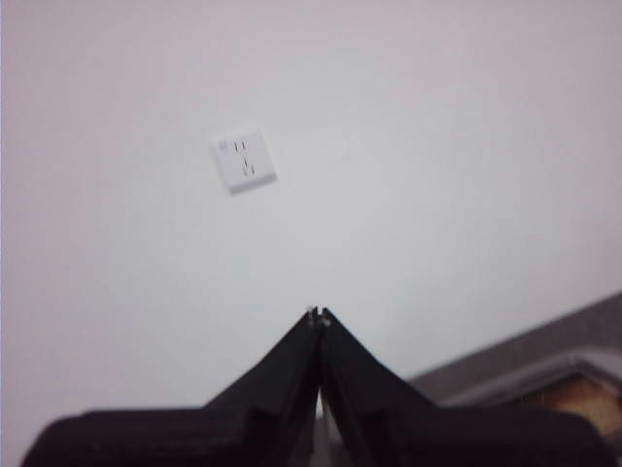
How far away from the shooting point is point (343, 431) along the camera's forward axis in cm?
9.0

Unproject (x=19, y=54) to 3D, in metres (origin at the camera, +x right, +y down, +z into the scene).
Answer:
(-0.471, -0.283, 0.696)

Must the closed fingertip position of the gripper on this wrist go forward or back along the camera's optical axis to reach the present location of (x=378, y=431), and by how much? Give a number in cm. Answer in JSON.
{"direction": "back", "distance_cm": 7.2}

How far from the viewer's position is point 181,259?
78.1cm

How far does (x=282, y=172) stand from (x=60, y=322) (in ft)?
1.497

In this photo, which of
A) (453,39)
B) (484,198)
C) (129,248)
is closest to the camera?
(129,248)

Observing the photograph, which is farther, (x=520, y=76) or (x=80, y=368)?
(x=520, y=76)

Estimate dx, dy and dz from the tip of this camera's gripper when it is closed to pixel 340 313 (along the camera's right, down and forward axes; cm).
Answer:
(4.3, 12.7, 72.0)

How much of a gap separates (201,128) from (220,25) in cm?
17.3

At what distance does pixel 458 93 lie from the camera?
32.44 inches

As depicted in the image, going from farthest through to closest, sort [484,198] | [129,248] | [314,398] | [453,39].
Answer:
[484,198]
[453,39]
[129,248]
[314,398]

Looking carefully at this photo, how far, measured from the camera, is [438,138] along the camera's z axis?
0.830 metres

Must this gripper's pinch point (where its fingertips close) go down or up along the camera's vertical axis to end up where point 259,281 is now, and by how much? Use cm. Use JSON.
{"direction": "down", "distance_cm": 6.1}

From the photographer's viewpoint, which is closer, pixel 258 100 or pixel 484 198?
pixel 258 100

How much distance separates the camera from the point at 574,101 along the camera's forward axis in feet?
2.827

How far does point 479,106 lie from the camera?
0.833 metres

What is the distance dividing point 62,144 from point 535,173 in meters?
0.854

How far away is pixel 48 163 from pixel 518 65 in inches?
33.32

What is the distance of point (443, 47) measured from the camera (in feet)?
2.650

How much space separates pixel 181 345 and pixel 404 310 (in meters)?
0.429

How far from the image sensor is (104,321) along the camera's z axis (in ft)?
2.523

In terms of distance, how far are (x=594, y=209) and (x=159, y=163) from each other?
2.782 ft

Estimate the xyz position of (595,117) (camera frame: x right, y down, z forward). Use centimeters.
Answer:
(54.6, -23.0, 87.3)

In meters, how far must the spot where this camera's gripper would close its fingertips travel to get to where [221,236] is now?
0.680

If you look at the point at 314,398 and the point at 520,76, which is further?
the point at 520,76

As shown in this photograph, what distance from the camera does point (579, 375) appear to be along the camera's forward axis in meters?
0.490

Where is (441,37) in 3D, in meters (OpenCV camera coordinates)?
(0.224, -0.357, 0.805)
